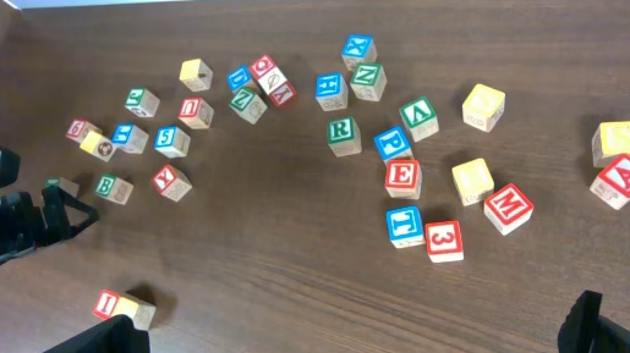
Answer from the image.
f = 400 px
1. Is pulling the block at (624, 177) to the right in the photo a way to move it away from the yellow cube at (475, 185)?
Yes.
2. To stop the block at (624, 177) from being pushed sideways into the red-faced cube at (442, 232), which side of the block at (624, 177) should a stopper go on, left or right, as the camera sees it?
Left.
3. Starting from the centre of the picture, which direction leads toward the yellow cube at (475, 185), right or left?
Right.
